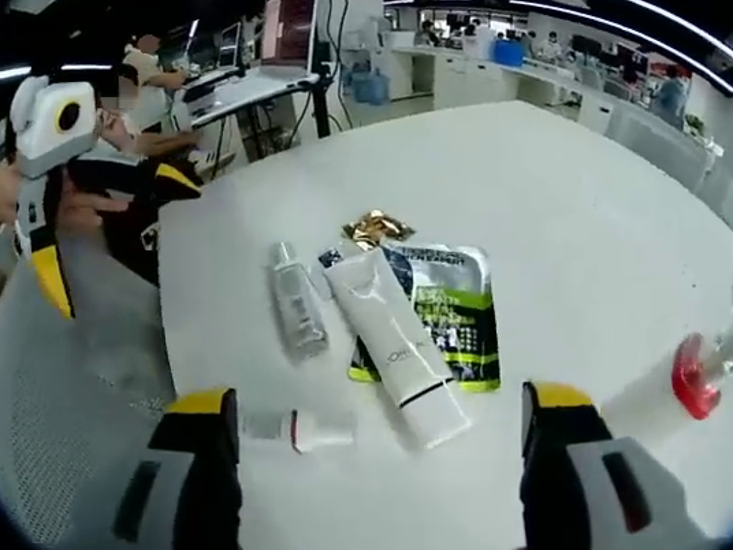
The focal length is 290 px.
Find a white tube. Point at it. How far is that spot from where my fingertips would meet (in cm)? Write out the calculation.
Where the fingertips would meet: pixel (402, 377), depth: about 12.8 cm
White tube: pixel (413, 370), depth: about 18.2 cm
Forward = object depth - fingertip depth = 18.2 - 12.8 = 5.4 cm
Right of the fingertips: about 1.2 cm
Down from the fingertips: about 1.8 cm
Total distance = sqrt(forward^2 + right^2 + down^2) = sqrt(5.4^2 + 1.2^2 + 1.8^2) = 5.8 cm
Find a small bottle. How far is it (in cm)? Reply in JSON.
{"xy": [304, 329], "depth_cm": 21.0}
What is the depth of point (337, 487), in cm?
14.8
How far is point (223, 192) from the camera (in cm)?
42.9
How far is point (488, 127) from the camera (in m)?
0.604
